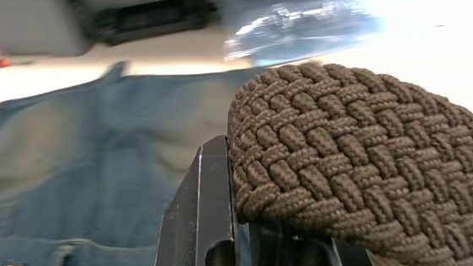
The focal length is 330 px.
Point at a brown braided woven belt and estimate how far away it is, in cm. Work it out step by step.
Pixel: (364, 176)
Endpoints: (352, 242), (410, 83)
Span in the image = √((410 − 352)² + (242 − 83)²) = 169 px
Actual span ≈ 3.3 cm
Distance = focal length × actual span ÷ span in the image = 330 × 3.3 ÷ 169 = 6.4 cm
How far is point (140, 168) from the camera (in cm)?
32.1
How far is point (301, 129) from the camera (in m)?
0.065
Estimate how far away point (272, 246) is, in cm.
6.4
